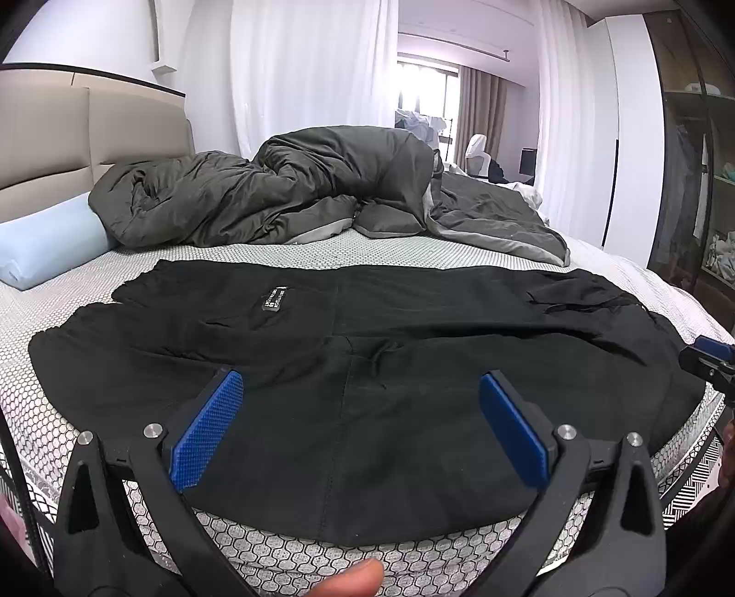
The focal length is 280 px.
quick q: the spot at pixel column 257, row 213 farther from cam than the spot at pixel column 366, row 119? no
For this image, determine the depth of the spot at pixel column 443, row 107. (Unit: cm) 384 cm, roughly.
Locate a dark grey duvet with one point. column 294, row 193
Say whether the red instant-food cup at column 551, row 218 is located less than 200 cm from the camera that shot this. I don't see a red instant-food cup.
